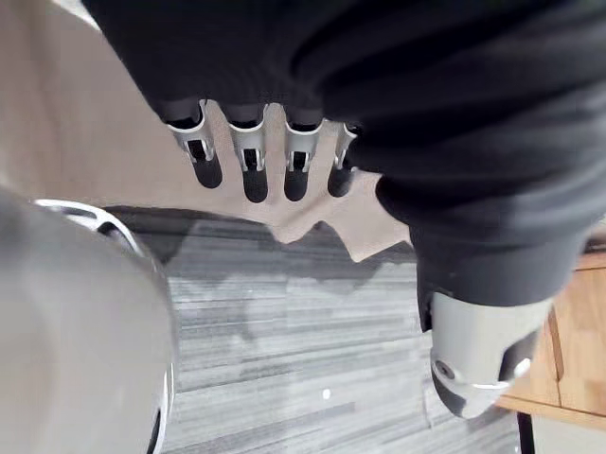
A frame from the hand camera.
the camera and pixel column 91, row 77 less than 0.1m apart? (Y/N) N.
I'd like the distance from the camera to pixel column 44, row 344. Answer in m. 0.121m.
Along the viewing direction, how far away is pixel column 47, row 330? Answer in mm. 123mm.
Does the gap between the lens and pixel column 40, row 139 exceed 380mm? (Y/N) N.
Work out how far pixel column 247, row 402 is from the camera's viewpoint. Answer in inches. 21.7in.
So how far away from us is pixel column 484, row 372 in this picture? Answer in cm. 8.1cm.
